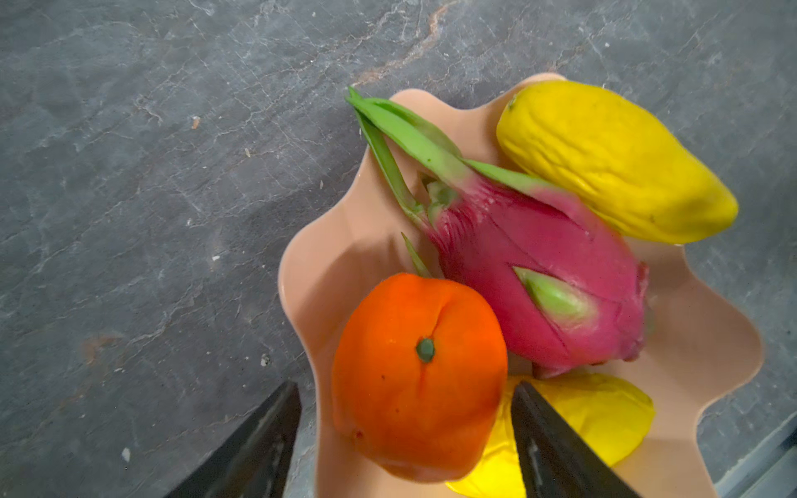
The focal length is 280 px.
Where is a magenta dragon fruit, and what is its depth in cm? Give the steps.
Position in the image: (539, 276)
Opposite edges: (390, 101), (625, 360)
Size in the image = √((625 - 390)² + (360 - 101)²) = 350 px
True size ≈ 16.4 cm
Distance from the camera = focal length · true size / size in the image = 280 · 16.4 / 350 = 13.1 cm
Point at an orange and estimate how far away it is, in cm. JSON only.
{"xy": [418, 374], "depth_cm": 9.0}
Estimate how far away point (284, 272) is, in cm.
11.7
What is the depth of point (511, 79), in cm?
24.6
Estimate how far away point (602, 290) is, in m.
0.121
